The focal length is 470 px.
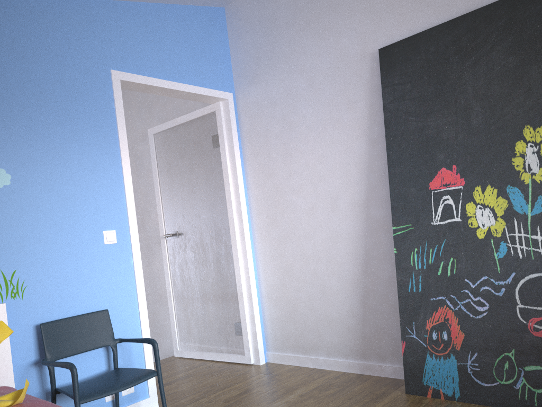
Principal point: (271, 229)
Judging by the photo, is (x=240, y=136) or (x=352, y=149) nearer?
(x=352, y=149)

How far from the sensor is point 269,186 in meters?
3.54

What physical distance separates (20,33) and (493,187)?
2.63 metres

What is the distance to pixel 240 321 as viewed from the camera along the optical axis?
12.1 feet

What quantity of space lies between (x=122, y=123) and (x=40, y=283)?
1.09 meters

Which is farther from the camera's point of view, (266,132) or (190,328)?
(190,328)

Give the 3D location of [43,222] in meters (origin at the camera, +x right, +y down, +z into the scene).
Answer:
(-1.24, -0.04, 2.54)

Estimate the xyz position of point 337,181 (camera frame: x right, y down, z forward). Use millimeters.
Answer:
(446, -318, 3122)

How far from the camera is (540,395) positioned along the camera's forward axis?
218 cm

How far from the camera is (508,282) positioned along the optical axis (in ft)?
7.52

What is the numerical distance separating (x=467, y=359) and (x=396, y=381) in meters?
0.57

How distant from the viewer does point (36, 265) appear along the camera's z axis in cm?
249

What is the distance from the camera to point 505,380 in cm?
229

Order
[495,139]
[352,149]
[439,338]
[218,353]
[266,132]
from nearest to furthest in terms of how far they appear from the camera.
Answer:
[495,139] < [439,338] < [352,149] < [266,132] < [218,353]

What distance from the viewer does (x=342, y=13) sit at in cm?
301

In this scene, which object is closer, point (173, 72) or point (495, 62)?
point (495, 62)

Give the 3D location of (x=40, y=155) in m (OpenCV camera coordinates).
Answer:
(-1.26, -0.40, 2.57)

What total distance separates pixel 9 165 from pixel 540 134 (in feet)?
8.70

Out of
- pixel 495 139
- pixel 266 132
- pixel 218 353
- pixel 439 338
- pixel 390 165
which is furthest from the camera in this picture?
pixel 218 353

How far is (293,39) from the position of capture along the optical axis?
3289mm

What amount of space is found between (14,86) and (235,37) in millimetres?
1765

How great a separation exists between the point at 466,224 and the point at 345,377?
1.29 meters

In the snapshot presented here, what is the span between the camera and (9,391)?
2.05m
